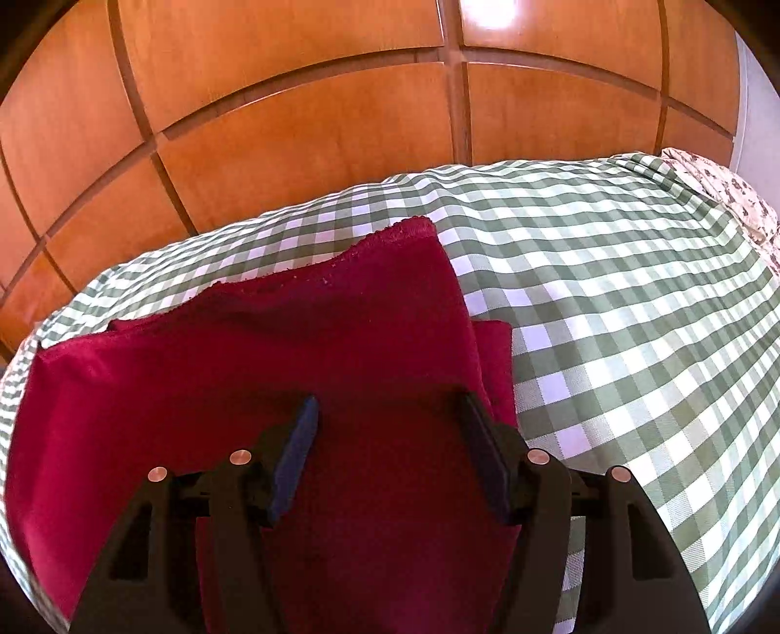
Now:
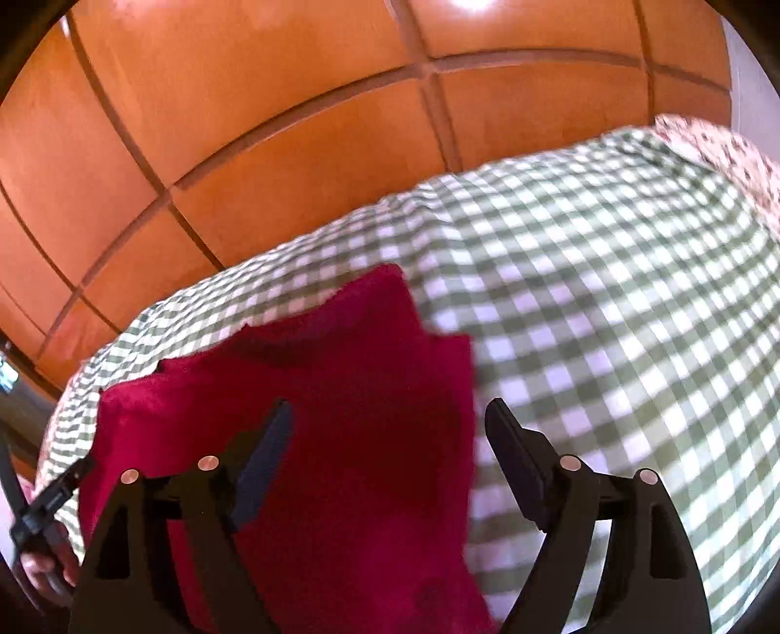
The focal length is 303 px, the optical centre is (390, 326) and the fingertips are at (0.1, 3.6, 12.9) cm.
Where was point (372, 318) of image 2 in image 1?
[390, 282]
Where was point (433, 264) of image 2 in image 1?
[453, 238]
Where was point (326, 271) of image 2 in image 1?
[323, 235]
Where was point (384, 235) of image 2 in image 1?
[393, 206]
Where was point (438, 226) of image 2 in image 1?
[457, 204]
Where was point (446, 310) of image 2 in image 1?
[472, 287]
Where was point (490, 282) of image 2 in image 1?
[516, 265]
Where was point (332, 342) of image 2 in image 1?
[334, 307]
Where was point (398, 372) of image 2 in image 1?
[424, 349]
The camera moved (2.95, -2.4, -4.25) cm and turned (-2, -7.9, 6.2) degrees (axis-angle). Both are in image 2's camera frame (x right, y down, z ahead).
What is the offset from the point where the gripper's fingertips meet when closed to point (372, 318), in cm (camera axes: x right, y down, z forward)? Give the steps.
In image 1: (390, 282)
Lens distortion: small
With the camera's turn undone = (390, 282) rotated by (2, 7.9, -6.2) degrees = (427, 269)
Shift in x = 427 - 372 = 55 px
Pixels from centre = 427 - 390 = 37 px
Depth = (focal length * move right - pixels from centre * move ahead) / shift = (303 * 2.95 - 37 * (-4.25)) / 55 = (893.85 - (-157.25)) / 55 = 1051.1 / 55 = 19.1 cm
Right of the camera = (x - centre x) * depth / focal length = (372 - 390) * 19.1 / 303 = -1.1 cm
Down from the camera = (y - centre y) * depth / focal length = (318 - 326) * 19.1 / 303 = -0.5 cm
Offset = (right, down, depth) - fingertips = (-1.1, -0.5, 19.1) - (0.1, 3.6, 12.9) = (-1.2, -4.1, 6.2) cm
Between the fingers? no
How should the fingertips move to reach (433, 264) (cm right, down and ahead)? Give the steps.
In image 1: (453, 238)
Lens distortion: small
With the camera's turn undone = (453, 238) rotated by (2, 7.9, -6.2) degrees = (488, 214)
Shift in x = 488 - 433 = 55 px
Pixels from centre = 488 - 390 = 98 px
Depth = (focal length * move right - pixels from centre * move ahead) / shift = (303 * 2.95 - 98 * (-4.25)) / 55 = (893.85 - (-416.5)) / 55 = 1310.35 / 55 = 23.8 cm
Right of the camera = (x - centre x) * depth / focal length = (433 - 390) * 23.8 / 303 = 3.4 cm
Down from the camera = (y - centre y) * depth / focal length = (264 - 326) * 23.8 / 303 = -4.9 cm
Offset = (right, down, depth) - fingertips = (3.4, -4.9, 23.8) - (0.1, 3.6, 12.9) = (3.3, -8.5, 10.9) cm
Between the fingers? no
